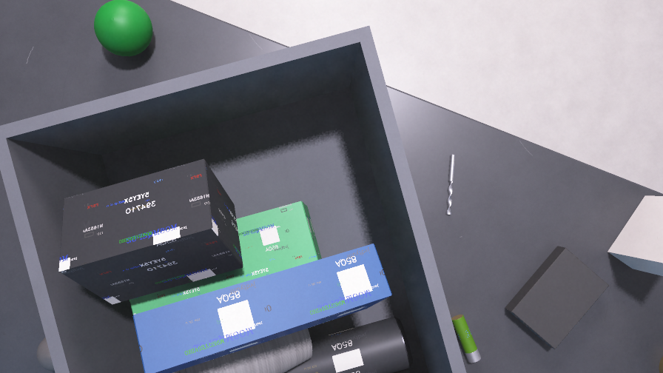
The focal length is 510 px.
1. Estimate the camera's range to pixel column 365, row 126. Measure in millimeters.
512 millimetres
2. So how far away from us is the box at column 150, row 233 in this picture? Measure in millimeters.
374 millimetres
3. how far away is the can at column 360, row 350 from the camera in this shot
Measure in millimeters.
504 millimetres
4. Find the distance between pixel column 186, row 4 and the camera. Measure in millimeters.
1337 millimetres
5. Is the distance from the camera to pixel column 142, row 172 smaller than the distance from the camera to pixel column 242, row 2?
yes
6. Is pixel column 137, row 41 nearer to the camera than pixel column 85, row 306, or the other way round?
pixel column 85, row 306
